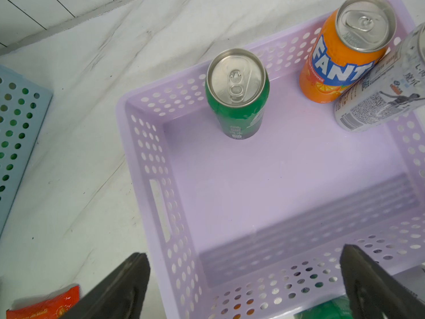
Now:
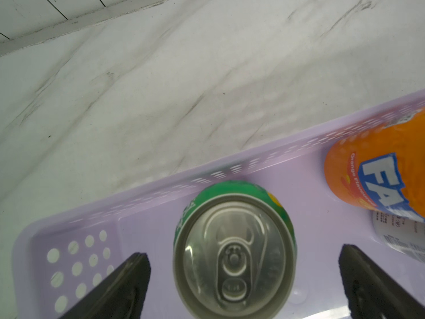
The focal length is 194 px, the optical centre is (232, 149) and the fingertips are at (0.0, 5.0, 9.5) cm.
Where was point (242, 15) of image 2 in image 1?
out of view
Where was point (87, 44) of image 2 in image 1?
[131, 14]
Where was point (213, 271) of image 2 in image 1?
[226, 84]
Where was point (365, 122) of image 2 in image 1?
[315, 32]
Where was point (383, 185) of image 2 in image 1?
[320, 57]
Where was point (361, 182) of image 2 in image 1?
[313, 66]
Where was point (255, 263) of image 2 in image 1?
[246, 79]
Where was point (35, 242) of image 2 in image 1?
[126, 106]
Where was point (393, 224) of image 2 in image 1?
[343, 105]
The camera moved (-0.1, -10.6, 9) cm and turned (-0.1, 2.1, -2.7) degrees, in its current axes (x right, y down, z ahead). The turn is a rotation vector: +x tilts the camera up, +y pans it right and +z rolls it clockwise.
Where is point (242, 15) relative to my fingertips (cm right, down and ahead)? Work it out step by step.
Match in image 1: out of view, so can't triangulate
Estimated depth ≈ 21.9 cm
Right of the camera ≈ 1.1 cm
Down from the camera ≈ -14.1 cm
From the fingertips = (right, down, depth) - fingertips = (1.1, -14.1, 21.9) - (0.0, 5.0, 9.5) = (1.1, -19.1, 12.4) cm
Between the fingers? no
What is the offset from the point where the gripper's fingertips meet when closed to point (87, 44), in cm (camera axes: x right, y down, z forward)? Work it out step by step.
Match in image 1: (131, 14)
Lens distortion: small
Without the rotation = (131, 14) rotated by (0.1, -2.1, 2.7) degrees = (128, 6)
Parallax in x = 128 - 87 = 41 px
Pixels from centre = 128 - 232 = -104 px
Depth = (focal length × move right - pixels from centre × move ahead) / parallax = (194 × (-0.1) - (-104) × 9) / 41 = (-19.4 - (-936)) / 41 = 916.6 / 41 = 22.4 cm
Right of the camera ≈ -16.9 cm
Down from the camera ≈ -11.3 cm
From the fingertips = (right, down, depth) - fingertips = (-16.9, -11.3, 22.4) - (0.0, 5.0, 9.5) = (-16.9, -16.3, 12.9) cm
Between the fingers? no
